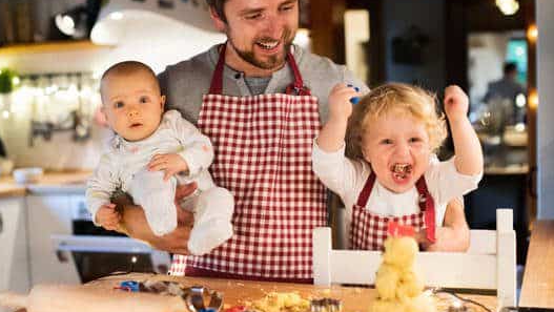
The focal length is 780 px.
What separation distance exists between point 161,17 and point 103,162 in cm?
190

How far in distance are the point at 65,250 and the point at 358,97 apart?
2.39 metres

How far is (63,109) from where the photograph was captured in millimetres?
4178

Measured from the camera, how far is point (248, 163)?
1674 millimetres

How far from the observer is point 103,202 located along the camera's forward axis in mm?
1610

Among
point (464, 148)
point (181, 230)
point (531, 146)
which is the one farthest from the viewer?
point (531, 146)

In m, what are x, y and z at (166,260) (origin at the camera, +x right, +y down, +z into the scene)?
(-0.48, 0.45, 3.35)

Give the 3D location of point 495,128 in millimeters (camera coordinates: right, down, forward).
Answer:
(1573, -198, 5635)

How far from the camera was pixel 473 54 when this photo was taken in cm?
663

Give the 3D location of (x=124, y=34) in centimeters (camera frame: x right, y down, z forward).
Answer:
(-77, -61, 386)

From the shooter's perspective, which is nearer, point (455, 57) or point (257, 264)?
point (257, 264)

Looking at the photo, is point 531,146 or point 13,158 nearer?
point 531,146

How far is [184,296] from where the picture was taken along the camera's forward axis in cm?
131

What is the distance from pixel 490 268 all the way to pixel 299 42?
8.16 ft

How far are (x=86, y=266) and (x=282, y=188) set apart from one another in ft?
6.80

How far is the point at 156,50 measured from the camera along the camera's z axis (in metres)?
3.92

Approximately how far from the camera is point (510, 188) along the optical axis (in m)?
5.20

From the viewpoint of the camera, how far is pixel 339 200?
189 centimetres

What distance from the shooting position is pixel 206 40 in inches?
151

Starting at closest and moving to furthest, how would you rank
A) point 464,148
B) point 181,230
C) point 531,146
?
point 464,148 → point 181,230 → point 531,146

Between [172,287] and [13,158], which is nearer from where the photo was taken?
[172,287]

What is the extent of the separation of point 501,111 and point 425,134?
471cm

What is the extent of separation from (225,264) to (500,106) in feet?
15.0
